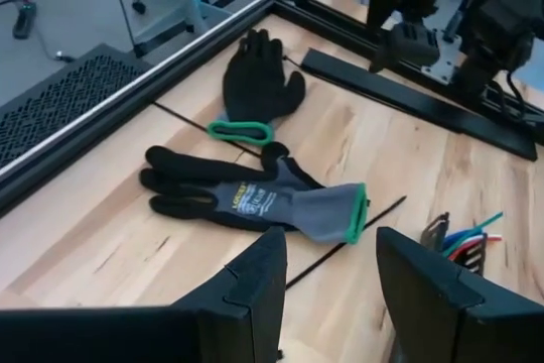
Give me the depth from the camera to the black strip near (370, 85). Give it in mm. 512 millimeters
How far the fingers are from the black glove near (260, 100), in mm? 350 millimeters
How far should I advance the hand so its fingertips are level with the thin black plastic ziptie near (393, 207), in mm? 266 millimeters
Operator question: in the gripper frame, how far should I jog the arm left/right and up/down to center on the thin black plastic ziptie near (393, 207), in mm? 96 millimeters to the right / 105 millimeters down
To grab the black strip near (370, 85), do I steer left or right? right
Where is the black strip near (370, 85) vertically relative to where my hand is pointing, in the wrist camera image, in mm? 28 millimeters up
